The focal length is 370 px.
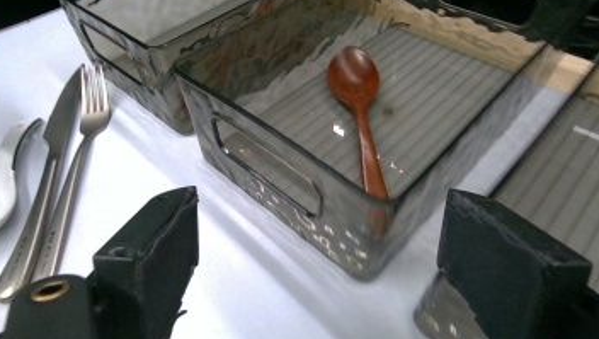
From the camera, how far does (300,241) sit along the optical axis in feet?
0.723

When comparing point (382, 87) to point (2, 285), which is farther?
point (382, 87)

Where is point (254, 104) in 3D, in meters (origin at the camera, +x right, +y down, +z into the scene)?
(-0.036, -0.050, 0.289)

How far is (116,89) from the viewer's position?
1.079 feet

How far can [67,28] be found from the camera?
0.409 m

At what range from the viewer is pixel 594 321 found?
0.062 m

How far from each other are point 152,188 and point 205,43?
10.5 cm

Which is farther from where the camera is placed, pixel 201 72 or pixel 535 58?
pixel 201 72

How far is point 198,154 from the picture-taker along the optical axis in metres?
0.273

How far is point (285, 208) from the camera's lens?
0.214 metres

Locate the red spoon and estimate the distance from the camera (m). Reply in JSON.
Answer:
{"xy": [359, 106], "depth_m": 0.285}

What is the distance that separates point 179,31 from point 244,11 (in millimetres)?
159

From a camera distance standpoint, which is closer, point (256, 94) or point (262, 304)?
point (262, 304)

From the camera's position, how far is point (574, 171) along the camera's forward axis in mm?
249

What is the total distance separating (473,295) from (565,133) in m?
0.244

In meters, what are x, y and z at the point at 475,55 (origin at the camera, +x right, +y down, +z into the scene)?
(0.158, -0.102, 0.343)

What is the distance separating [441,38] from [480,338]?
0.947 feet

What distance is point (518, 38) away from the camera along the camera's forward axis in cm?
31.9

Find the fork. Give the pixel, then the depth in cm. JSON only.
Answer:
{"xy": [75, 172], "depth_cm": 25.9}
